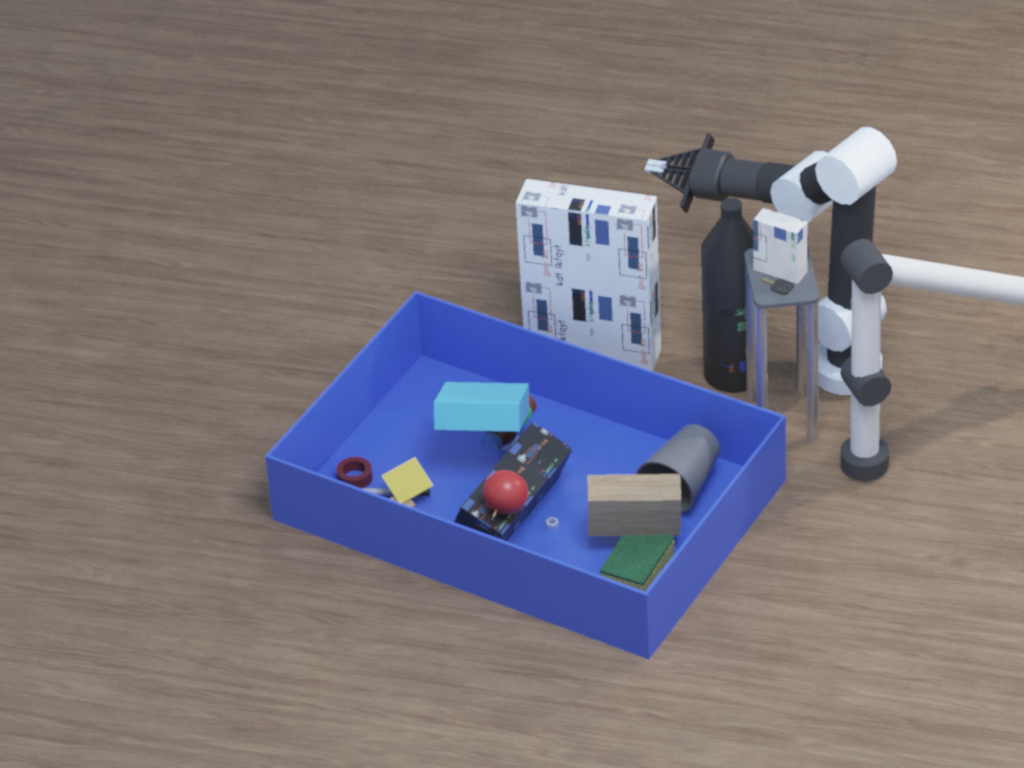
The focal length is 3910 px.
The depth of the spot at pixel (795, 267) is 5.36 m.
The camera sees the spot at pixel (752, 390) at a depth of 5.59 m.
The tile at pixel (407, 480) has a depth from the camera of 5.45 m.
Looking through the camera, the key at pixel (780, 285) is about 5.38 m away.
